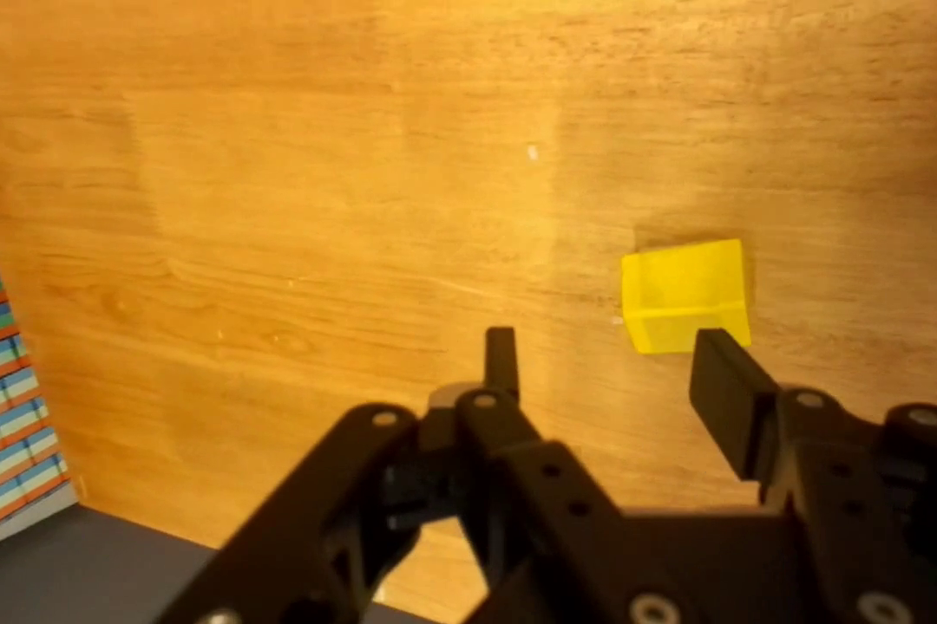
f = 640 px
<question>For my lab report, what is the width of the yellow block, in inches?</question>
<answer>1.8</answer>
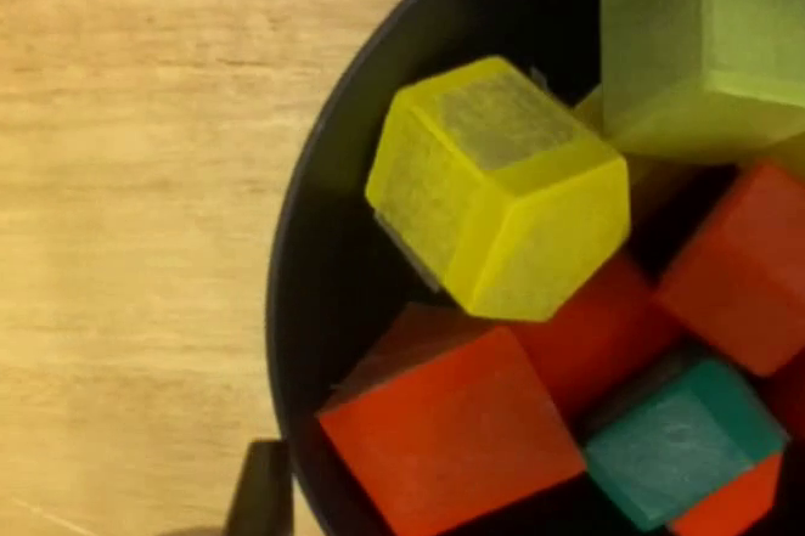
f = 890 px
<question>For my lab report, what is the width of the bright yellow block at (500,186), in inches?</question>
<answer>2.0</answer>
